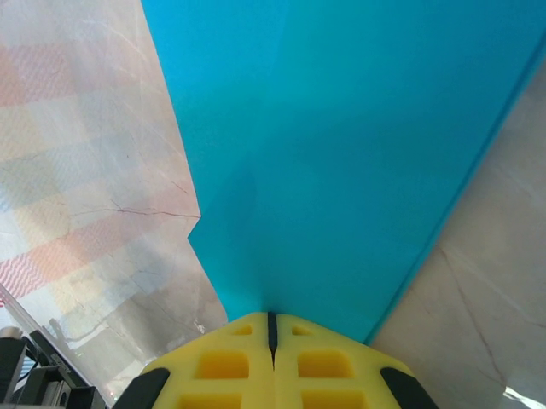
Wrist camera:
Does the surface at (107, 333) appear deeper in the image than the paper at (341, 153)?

yes

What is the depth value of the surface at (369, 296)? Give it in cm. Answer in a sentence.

The surface at (369, 296) sits 6.7 cm from the camera.

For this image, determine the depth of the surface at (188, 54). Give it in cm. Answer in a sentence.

The depth of the surface at (188, 54) is 7.1 cm.

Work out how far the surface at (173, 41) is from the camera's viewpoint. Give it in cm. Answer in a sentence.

The range from the camera to the surface at (173, 41) is 7.2 cm.

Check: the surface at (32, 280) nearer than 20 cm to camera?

no

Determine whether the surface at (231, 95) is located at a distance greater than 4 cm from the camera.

yes

